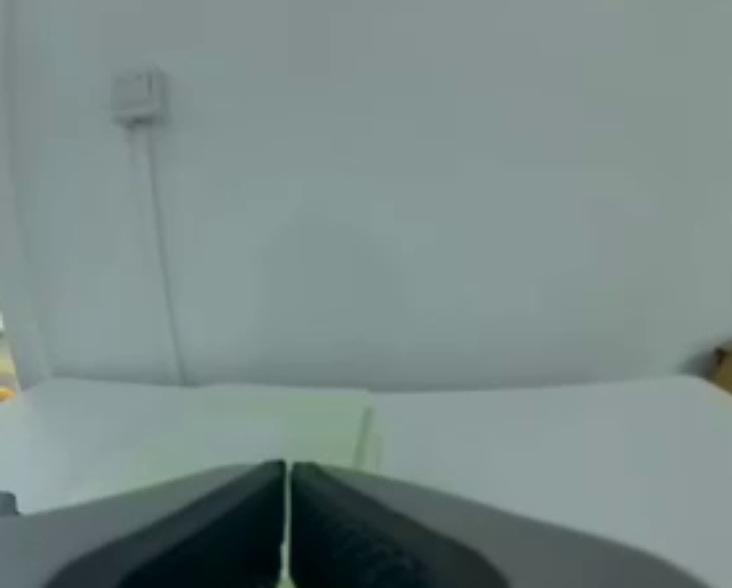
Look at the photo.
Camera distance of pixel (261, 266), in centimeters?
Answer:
61.8 centimeters
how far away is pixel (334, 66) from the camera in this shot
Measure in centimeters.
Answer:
54.5 centimeters
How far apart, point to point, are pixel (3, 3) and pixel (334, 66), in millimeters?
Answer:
671 millimeters
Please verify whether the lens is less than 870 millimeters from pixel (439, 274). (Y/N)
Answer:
Y
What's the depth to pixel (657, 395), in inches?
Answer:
21.0 inches
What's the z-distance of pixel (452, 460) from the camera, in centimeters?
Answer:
44.1 centimeters
